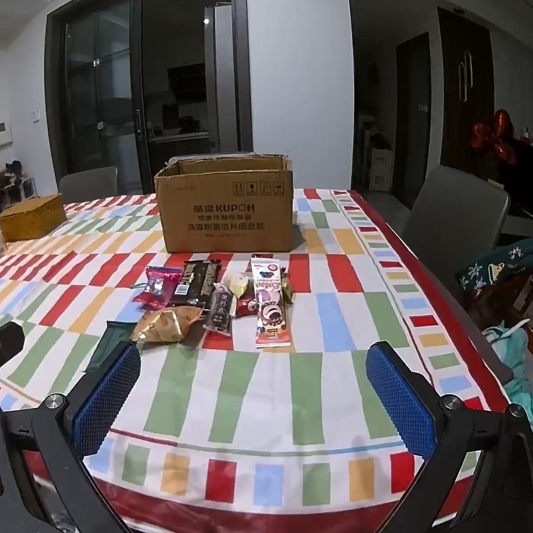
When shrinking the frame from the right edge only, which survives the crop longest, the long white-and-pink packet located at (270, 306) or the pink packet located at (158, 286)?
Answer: the pink packet
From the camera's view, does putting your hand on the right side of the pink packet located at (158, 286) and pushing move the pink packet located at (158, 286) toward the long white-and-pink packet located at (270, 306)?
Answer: no
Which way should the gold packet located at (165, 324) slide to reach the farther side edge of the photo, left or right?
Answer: right
